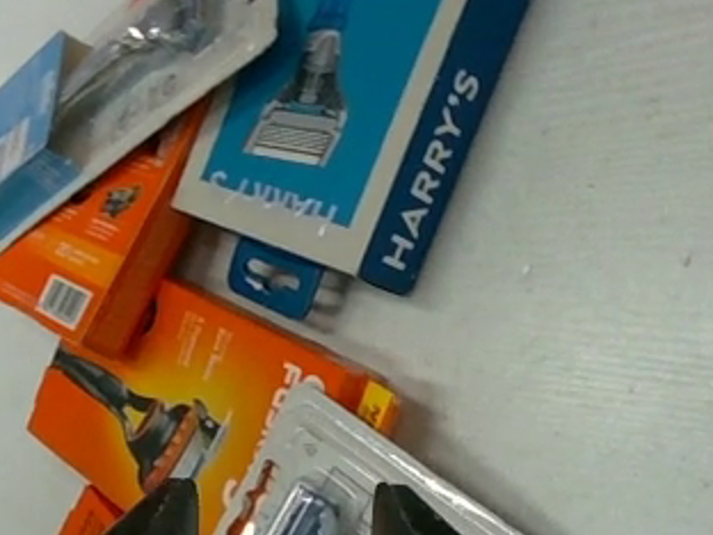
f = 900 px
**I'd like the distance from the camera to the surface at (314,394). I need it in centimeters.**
32.5 cm

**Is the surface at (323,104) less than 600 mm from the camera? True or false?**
True

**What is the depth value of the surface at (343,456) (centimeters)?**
31.4 cm

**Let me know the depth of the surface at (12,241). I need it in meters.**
0.430 m

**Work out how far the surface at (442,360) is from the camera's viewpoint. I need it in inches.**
13.0 in

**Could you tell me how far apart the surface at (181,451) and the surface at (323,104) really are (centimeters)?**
15.1 cm

